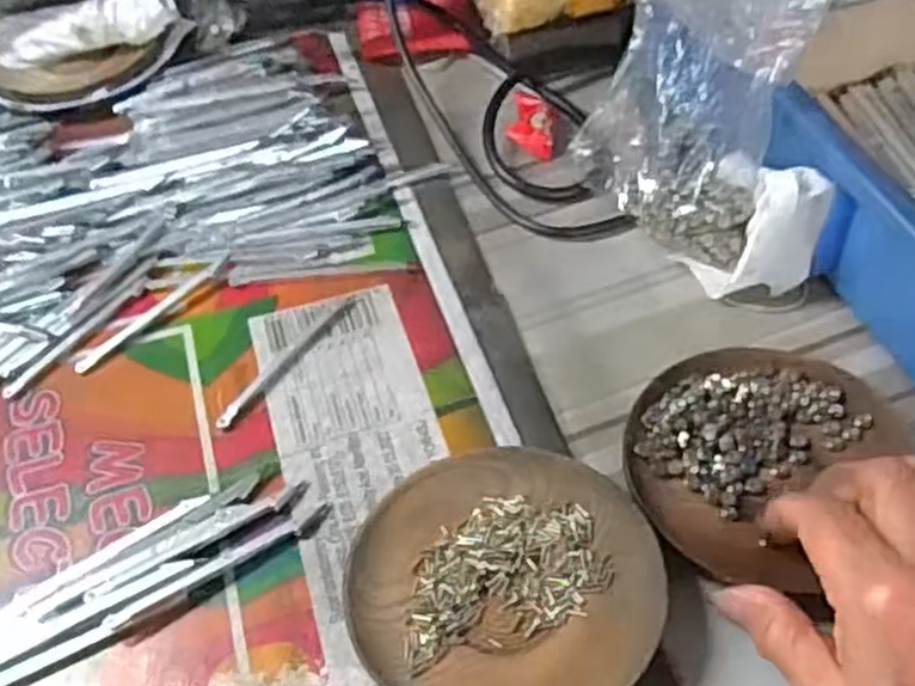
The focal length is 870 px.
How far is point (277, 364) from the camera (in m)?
0.41
